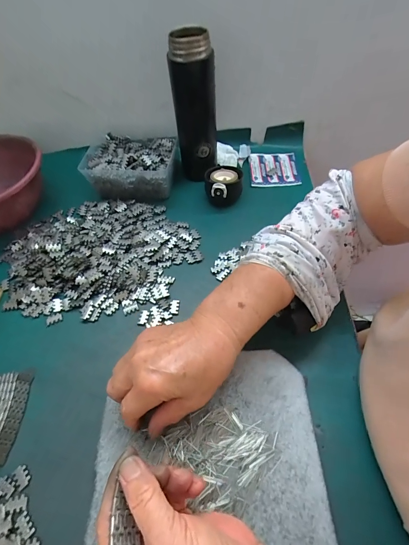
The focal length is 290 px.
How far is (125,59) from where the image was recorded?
0.436 m

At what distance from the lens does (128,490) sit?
7.45 inches

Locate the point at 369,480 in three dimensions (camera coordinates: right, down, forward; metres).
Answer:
(0.147, 0.186, 0.256)

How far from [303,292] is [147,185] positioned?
1.063 feet

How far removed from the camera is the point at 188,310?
14.69 inches

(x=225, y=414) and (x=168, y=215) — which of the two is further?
(x=168, y=215)

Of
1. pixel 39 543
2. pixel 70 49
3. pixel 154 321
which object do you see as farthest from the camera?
pixel 70 49

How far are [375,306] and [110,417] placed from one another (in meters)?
1.016

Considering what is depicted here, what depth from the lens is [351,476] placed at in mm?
259

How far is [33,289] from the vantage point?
0.402m

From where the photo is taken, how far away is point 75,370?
33.8 centimetres

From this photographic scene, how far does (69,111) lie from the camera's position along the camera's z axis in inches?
21.76

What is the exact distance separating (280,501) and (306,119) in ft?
1.772

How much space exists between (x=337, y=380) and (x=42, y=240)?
17.12 inches

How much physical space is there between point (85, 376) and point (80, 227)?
0.765ft

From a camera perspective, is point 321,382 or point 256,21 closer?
point 256,21

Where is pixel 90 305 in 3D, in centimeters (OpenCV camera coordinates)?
(-15.2, 4.4, 38.4)

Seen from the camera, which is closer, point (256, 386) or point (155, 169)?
point (256, 386)

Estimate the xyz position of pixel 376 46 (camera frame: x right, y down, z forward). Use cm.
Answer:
(18.0, -23.8, 30.1)

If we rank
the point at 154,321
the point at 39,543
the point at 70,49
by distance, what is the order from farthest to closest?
the point at 70,49, the point at 154,321, the point at 39,543

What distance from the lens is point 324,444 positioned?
0.277m

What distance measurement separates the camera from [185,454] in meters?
0.274

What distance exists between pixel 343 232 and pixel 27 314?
40.3cm
